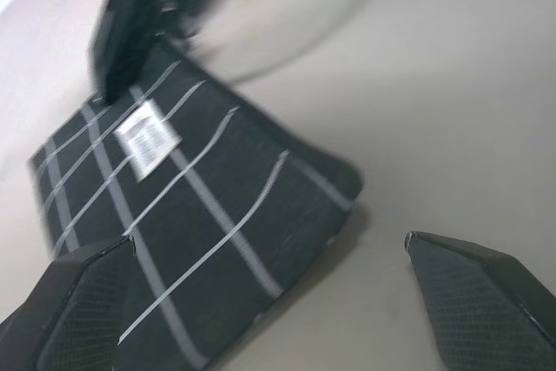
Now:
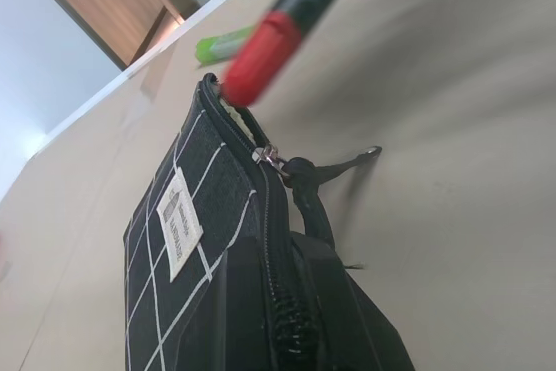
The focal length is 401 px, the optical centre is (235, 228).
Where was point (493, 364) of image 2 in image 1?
[316, 92]
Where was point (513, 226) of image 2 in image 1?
[344, 7]
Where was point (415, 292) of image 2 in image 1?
[279, 64]
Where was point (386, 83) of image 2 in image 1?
out of view
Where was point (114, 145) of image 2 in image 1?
[54, 18]
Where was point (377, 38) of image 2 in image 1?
out of view
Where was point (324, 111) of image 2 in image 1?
out of view
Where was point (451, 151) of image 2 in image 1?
out of view
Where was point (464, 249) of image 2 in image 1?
[313, 29]
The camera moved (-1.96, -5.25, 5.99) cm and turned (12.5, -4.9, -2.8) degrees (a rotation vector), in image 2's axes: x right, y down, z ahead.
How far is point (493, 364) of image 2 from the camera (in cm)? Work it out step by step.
Match in image 1: (316, 92)
Lens distortion: small
Corrected for the turn = (316, 92) rotated by (-12.5, 4.9, 2.8) degrees = (352, 187)
Disparity in y = 187 - 364 = -177 px
Pixels from centre = 187 - 228 = -41 px
Depth = (focal length · move down - pixels from centre · move ahead) / disparity = (401 · (-5.25) - (-41) · 5.99) / (-177) = (-2105.25 - (-245.59)) / (-177) = -1859.66 / (-177) = 10.5 cm
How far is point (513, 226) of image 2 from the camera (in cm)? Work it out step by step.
Match in image 1: (344, 7)
Lens distortion: small
Corrected for the turn = (344, 7) rotated by (-12.5, 4.9, 2.8) degrees = (379, 112)
Disparity in x = 379 - 513 = -134 px
Pixels from centre = 379 - 235 = 144 px
Depth = (focal length · move right - pixels from centre · move ahead) / disparity = (401 · (-1.96) - 144 · 5.99) / (-134) = (-785.96 - 862.56) / (-134) = -1648.52 / (-134) = 12.3 cm
